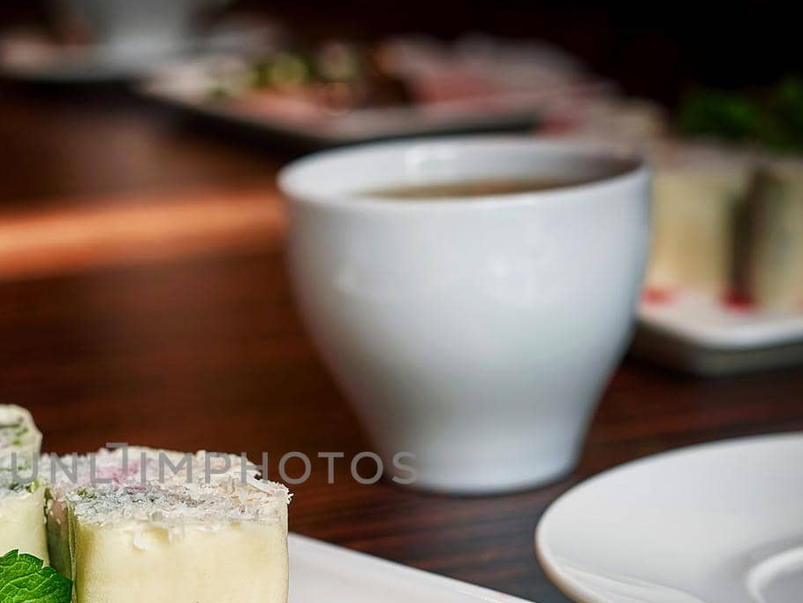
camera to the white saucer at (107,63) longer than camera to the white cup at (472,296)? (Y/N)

Y

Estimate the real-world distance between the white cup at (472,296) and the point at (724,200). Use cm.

Roughly 16.2 centimetres.

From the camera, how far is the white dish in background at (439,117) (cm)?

89.6 centimetres from the camera.

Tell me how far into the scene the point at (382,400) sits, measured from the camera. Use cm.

The camera is 53.5 centimetres from the point at (382,400).

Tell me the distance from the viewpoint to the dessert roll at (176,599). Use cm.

I'd estimate 41.3 centimetres.

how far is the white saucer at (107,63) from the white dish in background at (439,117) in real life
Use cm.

Around 30.1 centimetres, point to point.

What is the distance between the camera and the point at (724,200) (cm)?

64.9 centimetres or so.

